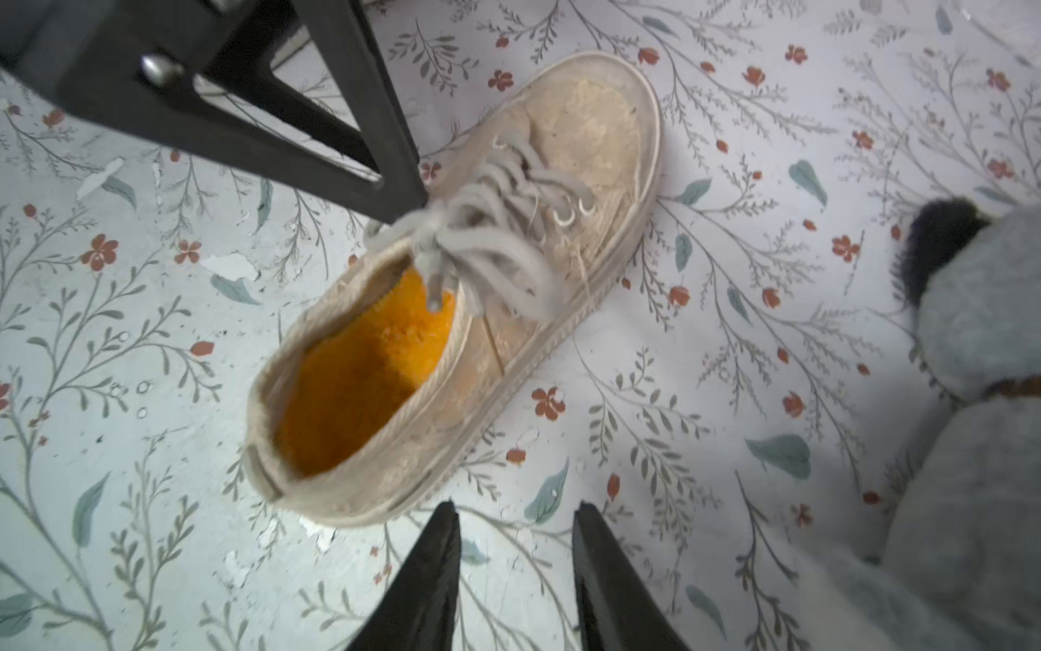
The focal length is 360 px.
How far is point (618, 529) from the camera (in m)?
0.174
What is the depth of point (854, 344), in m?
0.204
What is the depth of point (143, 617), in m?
0.157
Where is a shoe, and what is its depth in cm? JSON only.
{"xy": [515, 249], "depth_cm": 11.4}
